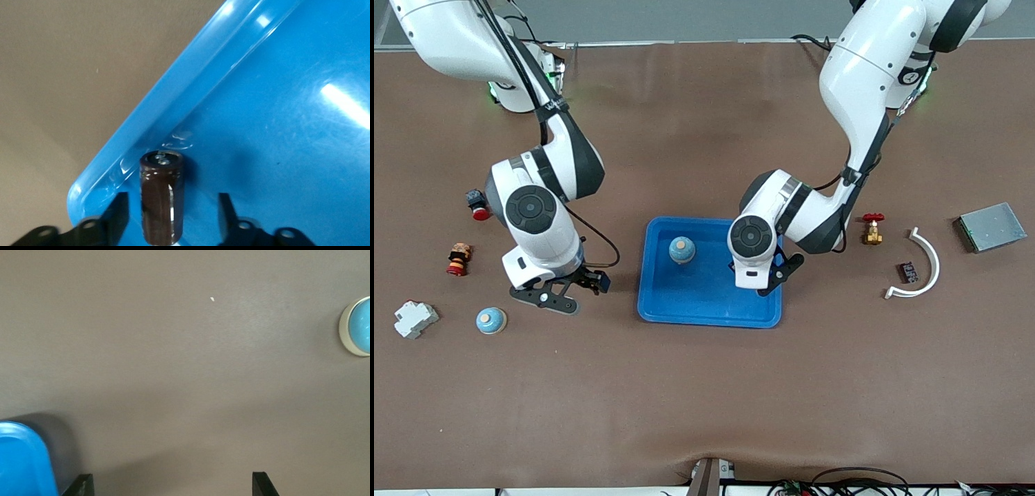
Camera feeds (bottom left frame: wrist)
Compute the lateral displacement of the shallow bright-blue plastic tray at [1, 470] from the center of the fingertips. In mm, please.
left by 177 mm
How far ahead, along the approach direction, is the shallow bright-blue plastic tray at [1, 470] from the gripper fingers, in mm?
around 99 mm
